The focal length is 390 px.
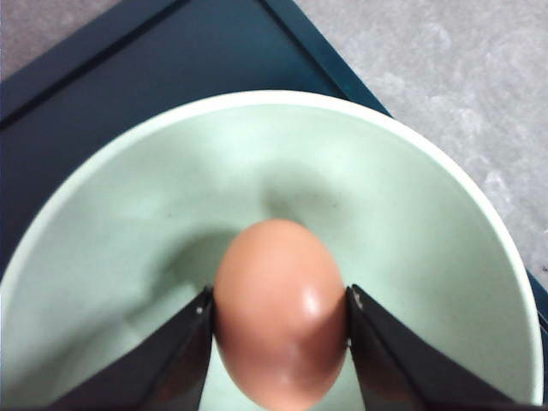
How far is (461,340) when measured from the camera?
0.117 meters

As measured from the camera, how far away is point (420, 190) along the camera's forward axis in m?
0.117

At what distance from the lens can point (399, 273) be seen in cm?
13.7

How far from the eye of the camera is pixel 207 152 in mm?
114

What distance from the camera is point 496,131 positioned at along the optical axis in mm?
182

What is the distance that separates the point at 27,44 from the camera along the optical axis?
15.1cm

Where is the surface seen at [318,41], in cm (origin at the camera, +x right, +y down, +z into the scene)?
(1.4, -6.9, 16.4)

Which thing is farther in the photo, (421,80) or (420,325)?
(421,80)

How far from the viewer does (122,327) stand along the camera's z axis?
128 millimetres

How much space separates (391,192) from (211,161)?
0.190 feet

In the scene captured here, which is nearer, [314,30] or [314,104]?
[314,104]

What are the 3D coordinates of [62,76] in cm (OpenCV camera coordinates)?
(-8.3, -4.8, 14.5)

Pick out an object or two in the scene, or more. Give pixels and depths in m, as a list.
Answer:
- small brownish-tan egg [281, 313]: 0.107 m

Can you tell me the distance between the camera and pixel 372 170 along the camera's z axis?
122mm

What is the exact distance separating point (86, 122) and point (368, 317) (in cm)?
12.3

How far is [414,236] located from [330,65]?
0.265ft

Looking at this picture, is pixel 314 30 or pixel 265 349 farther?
pixel 314 30

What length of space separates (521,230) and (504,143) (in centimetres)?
4.1
